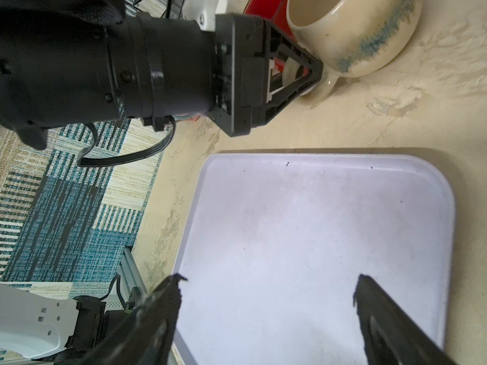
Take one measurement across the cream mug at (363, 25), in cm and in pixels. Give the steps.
True size ≈ 9.8 cm
Edges: (289, 25), (416, 25)
Apparent size = 416 − 289 = 127 px
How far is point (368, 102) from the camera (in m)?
0.227
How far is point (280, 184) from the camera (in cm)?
28.2
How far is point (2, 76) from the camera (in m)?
0.106
